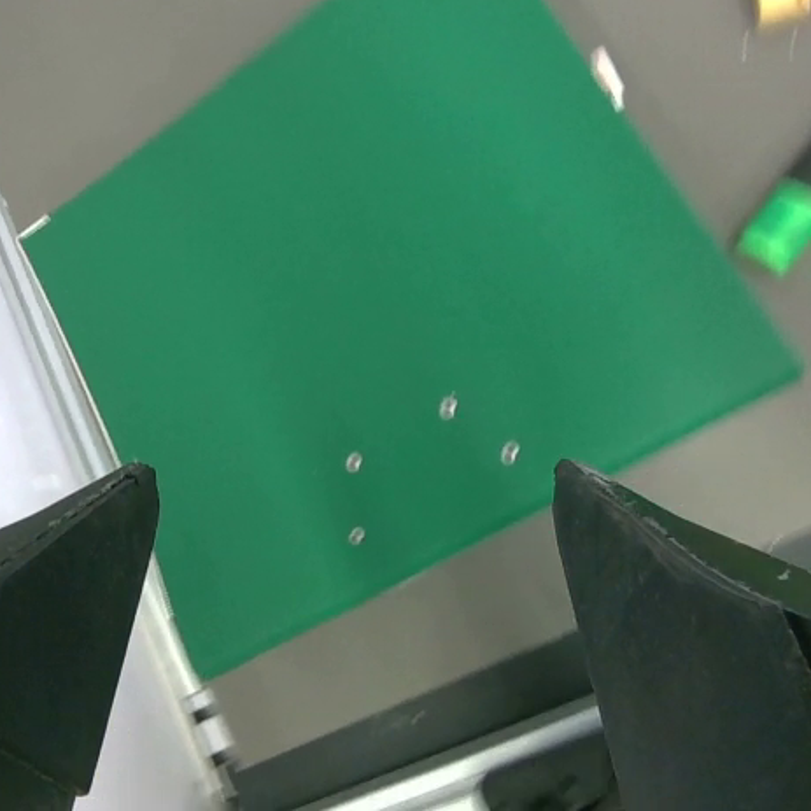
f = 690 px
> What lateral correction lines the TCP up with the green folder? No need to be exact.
Should be 24 millimetres to the right.
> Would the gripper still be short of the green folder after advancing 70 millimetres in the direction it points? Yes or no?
yes
